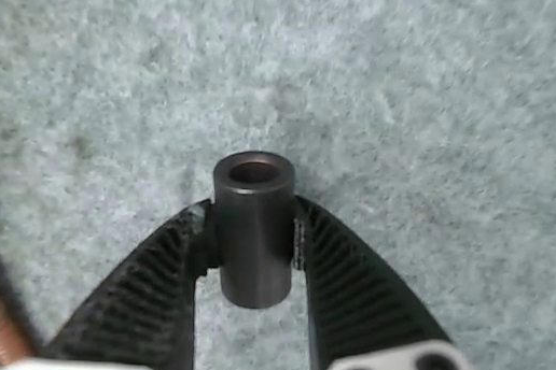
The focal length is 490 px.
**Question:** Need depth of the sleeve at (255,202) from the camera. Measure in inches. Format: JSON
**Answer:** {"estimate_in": 4.4}

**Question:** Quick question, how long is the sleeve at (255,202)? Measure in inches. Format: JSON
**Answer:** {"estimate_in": 1.6}

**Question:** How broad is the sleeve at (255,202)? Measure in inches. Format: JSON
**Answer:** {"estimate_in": 0.7}

